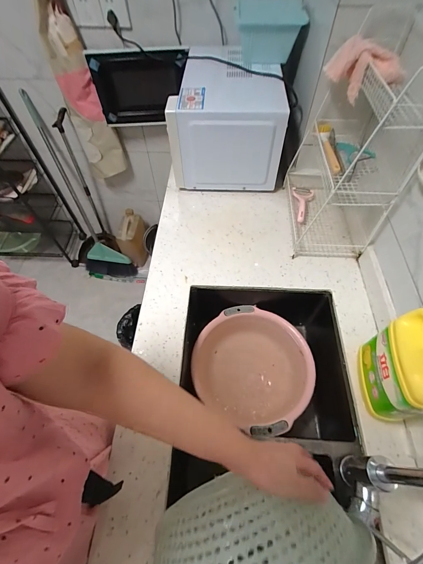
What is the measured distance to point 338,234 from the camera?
81.6 centimetres

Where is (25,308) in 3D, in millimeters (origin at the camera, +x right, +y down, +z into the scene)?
(-156, 22, 234)

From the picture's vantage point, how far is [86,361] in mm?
287

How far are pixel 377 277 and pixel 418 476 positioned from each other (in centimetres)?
43.7

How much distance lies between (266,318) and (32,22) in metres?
1.234

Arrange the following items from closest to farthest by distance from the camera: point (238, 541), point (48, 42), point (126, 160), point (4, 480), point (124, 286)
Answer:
point (4, 480), point (238, 541), point (48, 42), point (126, 160), point (124, 286)

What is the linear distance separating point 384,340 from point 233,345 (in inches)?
15.97

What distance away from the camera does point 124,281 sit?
66.32 inches

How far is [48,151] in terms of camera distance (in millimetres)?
1337

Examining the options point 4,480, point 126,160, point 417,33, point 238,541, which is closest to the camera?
point 4,480

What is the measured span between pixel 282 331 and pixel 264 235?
28.4cm

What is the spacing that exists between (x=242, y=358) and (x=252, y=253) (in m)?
0.303

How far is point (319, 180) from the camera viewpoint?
891 mm

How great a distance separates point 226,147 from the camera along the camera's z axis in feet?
2.618

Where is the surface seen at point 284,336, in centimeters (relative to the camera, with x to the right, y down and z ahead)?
(20.1, 15.0, 76.5)

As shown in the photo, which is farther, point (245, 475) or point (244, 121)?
point (244, 121)

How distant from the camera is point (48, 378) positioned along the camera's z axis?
0.269 meters

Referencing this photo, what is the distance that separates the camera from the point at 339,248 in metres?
0.776

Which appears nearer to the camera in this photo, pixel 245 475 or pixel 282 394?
pixel 245 475

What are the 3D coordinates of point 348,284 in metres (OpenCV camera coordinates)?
(0.360, 0.007, 0.730)

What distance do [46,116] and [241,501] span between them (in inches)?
58.66

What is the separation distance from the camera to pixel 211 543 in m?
0.311

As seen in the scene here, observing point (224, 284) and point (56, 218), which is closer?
point (224, 284)
